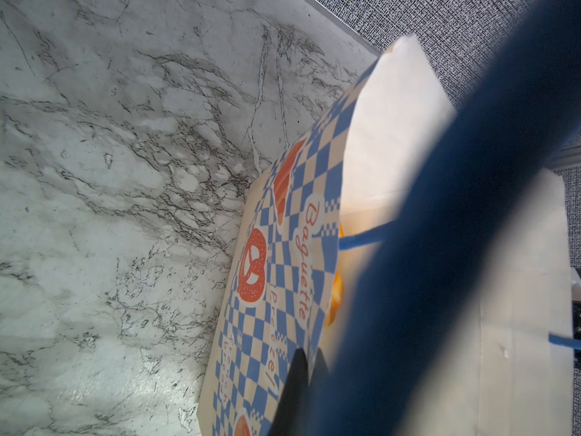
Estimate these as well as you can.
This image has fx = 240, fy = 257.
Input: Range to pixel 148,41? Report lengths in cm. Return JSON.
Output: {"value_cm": 30.4}
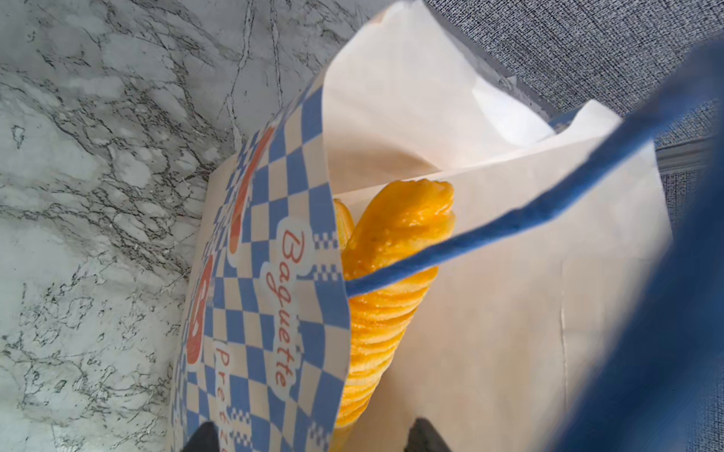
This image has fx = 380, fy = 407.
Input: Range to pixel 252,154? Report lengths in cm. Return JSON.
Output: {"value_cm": 13.0}
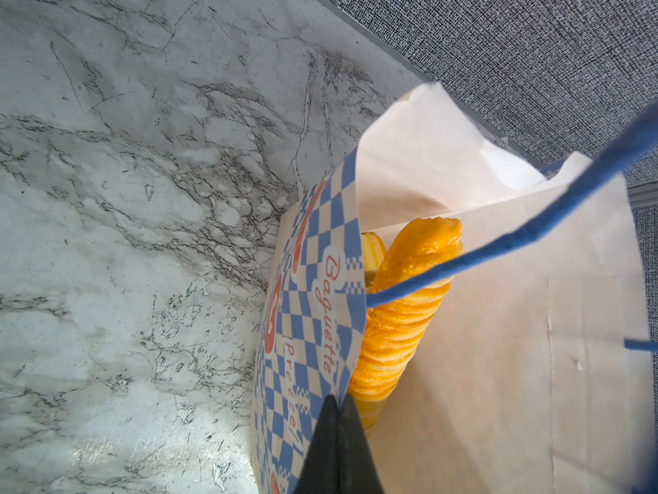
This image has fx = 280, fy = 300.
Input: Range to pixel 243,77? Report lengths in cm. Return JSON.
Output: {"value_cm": 34.7}
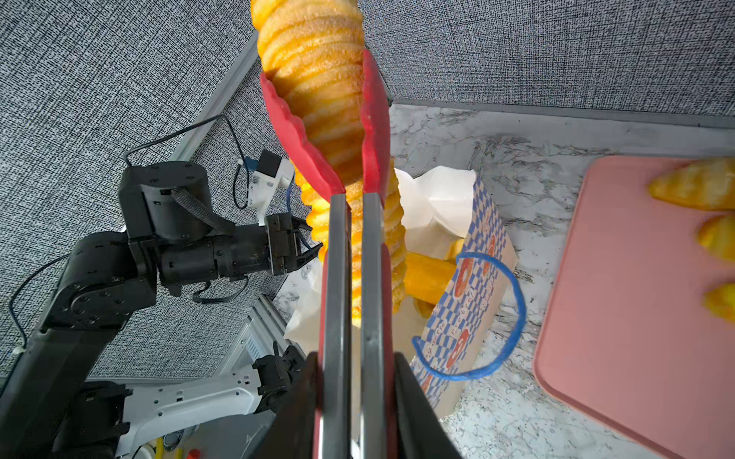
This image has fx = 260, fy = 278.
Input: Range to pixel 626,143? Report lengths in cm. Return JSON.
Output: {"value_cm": 44.2}
